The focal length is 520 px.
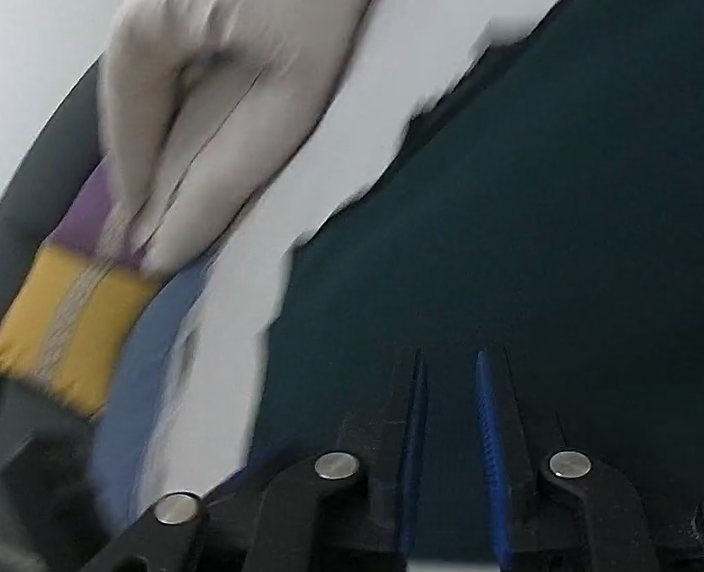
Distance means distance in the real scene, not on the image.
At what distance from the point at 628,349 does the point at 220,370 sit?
2.065 feet

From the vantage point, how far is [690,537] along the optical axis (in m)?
0.061

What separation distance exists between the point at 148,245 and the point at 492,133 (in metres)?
1.105

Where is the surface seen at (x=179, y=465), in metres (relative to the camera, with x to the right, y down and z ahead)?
(-0.282, 0.284, 0.772)

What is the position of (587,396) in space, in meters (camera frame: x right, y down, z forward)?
(0.079, 0.039, 0.164)

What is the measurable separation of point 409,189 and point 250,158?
1.669ft

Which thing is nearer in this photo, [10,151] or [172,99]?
[172,99]

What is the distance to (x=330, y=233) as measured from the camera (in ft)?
1.492

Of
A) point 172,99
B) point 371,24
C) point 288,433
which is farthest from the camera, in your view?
point 172,99

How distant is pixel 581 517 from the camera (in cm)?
6.8

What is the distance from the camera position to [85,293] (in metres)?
1.308

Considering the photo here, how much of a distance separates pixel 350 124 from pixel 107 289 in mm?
1039

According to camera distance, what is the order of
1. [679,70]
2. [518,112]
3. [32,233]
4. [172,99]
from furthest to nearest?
[32,233]
[172,99]
[518,112]
[679,70]

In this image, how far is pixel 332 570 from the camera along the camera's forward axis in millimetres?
74

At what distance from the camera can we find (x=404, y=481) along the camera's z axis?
0.085 metres

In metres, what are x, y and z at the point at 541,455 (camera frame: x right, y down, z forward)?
(0.032, 0.031, 0.085)

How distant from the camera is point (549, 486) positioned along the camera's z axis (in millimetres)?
76

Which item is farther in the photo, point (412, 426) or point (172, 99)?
point (172, 99)

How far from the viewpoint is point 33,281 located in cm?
129.4

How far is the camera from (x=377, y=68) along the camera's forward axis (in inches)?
22.38

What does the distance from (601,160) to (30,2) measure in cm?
268.9

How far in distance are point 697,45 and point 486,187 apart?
0.135m

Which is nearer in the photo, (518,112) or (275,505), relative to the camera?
(275,505)
